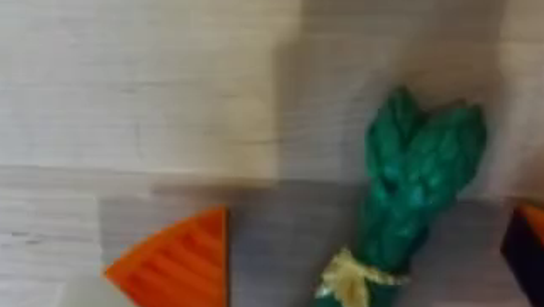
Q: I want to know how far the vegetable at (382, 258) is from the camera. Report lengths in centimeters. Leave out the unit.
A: 18.5
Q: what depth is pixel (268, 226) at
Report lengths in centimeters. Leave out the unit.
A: 20.3
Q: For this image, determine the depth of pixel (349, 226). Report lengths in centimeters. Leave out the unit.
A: 20.5
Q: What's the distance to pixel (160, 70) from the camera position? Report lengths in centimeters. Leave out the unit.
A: 18.9
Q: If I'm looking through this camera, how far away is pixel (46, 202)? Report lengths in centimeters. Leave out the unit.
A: 19.7
